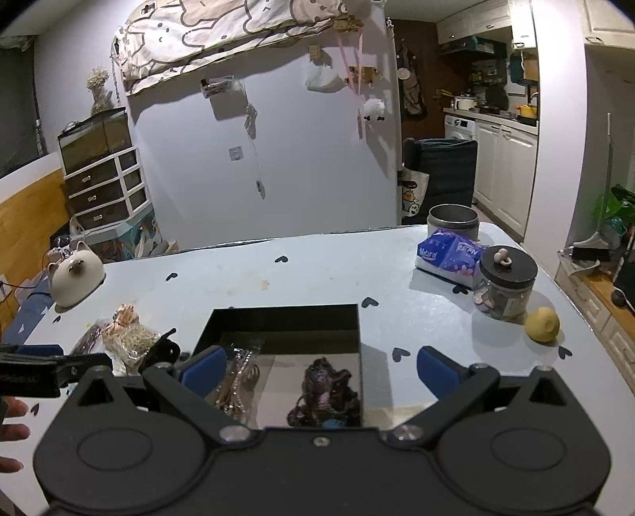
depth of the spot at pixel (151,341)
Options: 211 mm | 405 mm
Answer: 405 mm
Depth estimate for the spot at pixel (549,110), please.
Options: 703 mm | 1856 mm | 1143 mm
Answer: 1143 mm
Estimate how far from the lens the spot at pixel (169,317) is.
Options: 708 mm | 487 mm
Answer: 487 mm
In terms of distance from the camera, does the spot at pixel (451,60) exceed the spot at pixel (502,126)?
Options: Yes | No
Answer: Yes
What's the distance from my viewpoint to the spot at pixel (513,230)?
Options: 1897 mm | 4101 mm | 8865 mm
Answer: 1897 mm
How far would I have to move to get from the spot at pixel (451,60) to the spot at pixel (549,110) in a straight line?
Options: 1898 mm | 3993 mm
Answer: 1898 mm
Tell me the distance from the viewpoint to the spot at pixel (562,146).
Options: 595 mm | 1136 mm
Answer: 1136 mm
